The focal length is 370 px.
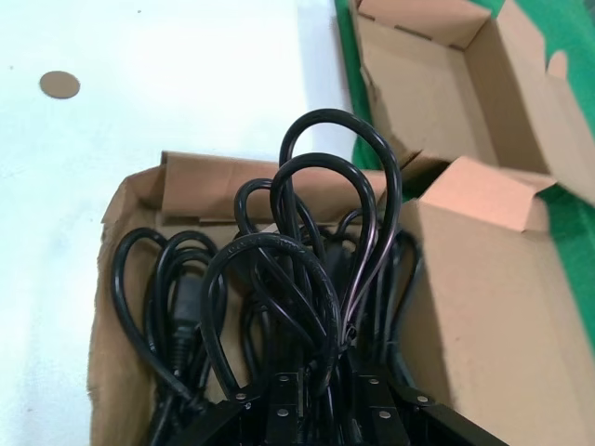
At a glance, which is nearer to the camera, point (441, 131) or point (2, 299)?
point (2, 299)

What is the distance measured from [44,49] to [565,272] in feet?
1.785

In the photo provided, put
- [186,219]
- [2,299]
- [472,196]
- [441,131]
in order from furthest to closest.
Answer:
1. [441,131]
2. [472,196]
3. [186,219]
4. [2,299]

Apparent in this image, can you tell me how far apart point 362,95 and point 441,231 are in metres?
0.159

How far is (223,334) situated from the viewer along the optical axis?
252 mm

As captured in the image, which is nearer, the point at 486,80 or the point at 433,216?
the point at 433,216

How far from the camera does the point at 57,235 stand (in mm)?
239

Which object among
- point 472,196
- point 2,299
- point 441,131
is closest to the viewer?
point 2,299

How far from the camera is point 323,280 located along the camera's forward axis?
0.140 m

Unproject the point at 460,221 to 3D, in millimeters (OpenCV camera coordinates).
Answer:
(149, -3, 336)

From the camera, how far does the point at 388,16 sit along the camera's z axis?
436mm

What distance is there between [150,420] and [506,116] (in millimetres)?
467

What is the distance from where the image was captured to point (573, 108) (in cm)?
55.4

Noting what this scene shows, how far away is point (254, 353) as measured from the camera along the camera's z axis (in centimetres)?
24.8

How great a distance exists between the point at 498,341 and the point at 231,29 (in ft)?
1.259

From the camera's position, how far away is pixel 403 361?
0.265 metres

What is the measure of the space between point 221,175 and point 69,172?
0.371 ft

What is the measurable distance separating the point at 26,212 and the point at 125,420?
0.149 metres

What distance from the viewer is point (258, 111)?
33.6cm

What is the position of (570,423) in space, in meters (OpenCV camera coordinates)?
(0.238, 0.174, 0.317)

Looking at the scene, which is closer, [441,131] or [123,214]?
[123,214]

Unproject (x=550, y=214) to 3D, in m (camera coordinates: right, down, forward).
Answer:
(0.295, -0.013, 0.423)

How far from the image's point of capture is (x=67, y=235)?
9.51 inches
